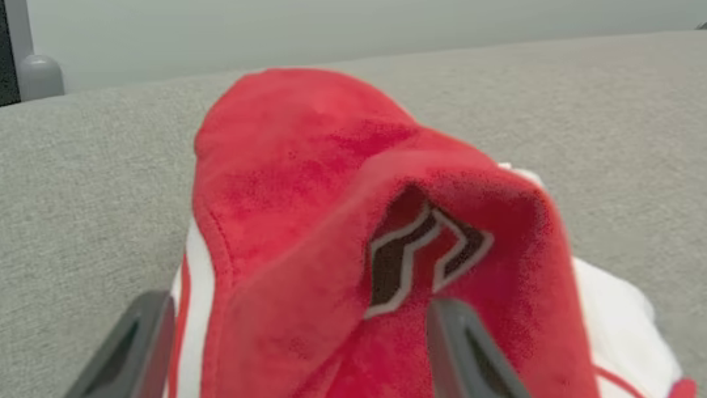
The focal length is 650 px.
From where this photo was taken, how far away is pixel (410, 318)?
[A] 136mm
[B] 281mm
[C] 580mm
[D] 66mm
[A]
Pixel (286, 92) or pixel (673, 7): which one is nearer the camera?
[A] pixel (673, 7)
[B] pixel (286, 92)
[B]
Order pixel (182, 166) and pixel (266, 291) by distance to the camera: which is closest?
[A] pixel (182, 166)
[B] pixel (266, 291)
[B]
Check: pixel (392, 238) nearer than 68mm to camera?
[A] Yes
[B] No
[B]
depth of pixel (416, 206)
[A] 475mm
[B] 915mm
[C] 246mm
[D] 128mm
[D]
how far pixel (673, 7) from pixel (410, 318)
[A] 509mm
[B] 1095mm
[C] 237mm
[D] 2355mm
[B]
